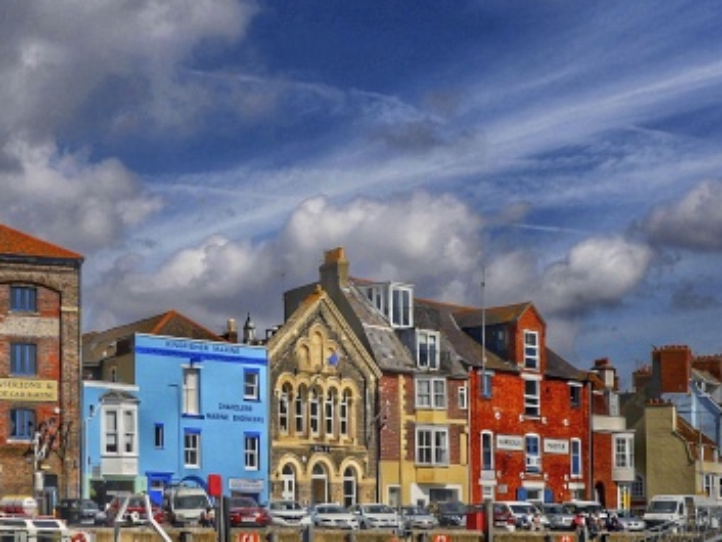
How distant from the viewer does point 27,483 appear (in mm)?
74039

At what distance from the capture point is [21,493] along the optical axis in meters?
73.6

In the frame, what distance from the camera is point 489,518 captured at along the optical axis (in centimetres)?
7409

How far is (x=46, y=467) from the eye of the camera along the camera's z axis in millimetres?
74844

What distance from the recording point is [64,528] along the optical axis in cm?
5765

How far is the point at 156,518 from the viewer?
64.1 meters

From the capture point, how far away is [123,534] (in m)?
61.8
